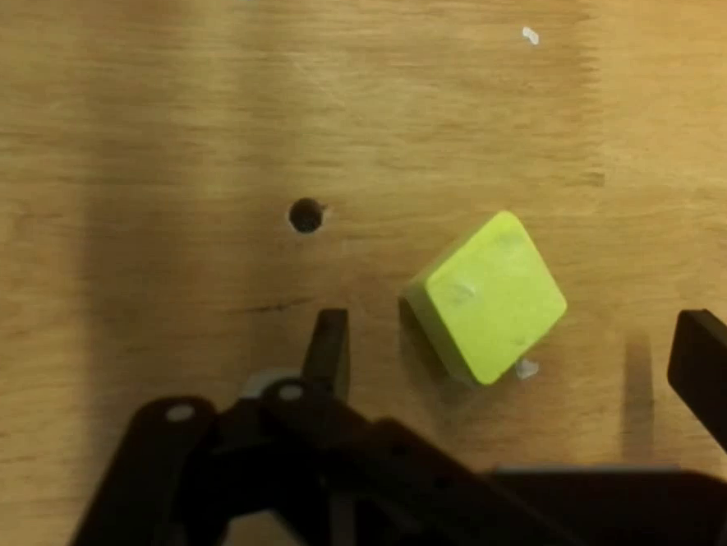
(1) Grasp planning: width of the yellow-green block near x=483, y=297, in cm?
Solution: 3.6
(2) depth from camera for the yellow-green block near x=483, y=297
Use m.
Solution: 0.152
